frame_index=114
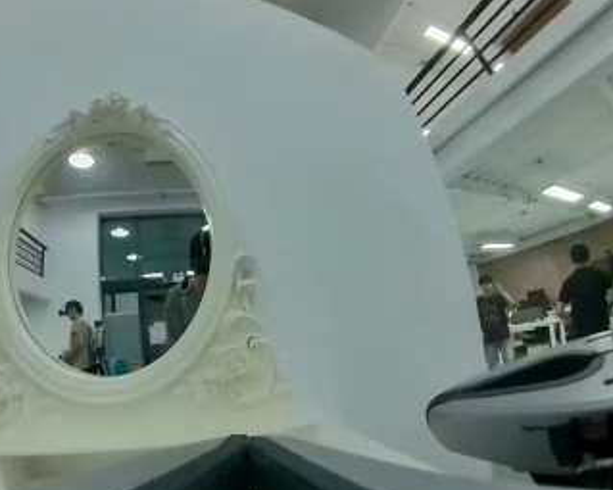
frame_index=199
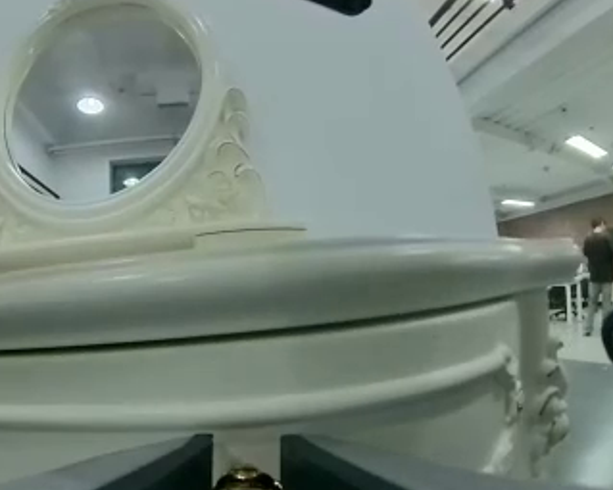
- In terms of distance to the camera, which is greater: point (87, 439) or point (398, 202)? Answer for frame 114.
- point (398, 202)
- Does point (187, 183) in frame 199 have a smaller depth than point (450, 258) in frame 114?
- yes
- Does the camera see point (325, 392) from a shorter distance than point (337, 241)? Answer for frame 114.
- yes
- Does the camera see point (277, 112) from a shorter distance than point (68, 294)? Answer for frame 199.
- no
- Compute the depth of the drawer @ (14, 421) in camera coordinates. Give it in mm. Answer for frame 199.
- approximately 73 millimeters
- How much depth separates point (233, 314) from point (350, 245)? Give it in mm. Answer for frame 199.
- approximately 21 millimeters
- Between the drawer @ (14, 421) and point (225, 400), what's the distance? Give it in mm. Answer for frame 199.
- approximately 103 millimeters
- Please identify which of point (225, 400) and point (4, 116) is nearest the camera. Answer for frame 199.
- point (225, 400)
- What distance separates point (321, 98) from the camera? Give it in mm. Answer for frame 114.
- approximately 945 millimeters
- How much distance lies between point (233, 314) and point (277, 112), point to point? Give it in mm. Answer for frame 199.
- approximately 635 millimeters
